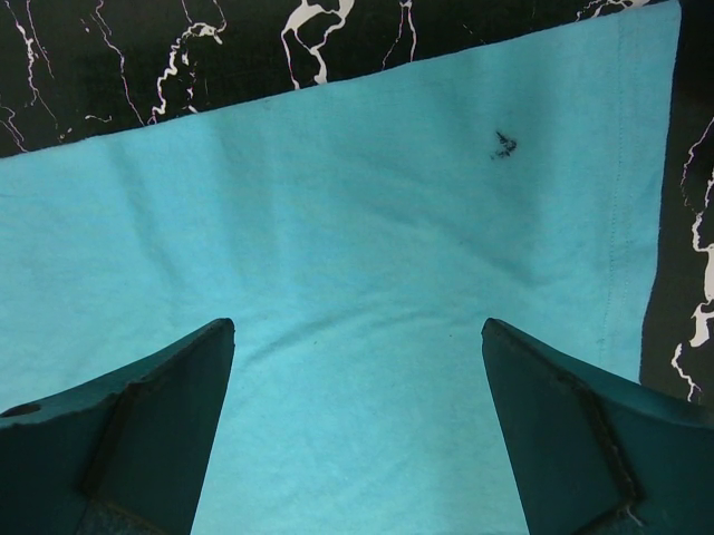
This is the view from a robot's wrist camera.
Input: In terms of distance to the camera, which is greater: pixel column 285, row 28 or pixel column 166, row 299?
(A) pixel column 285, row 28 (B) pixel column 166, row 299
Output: (B) pixel column 166, row 299
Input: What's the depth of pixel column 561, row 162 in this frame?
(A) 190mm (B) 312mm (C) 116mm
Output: (A) 190mm
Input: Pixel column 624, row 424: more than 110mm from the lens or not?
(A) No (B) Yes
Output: (A) No
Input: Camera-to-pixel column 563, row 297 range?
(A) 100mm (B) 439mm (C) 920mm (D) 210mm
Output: (D) 210mm
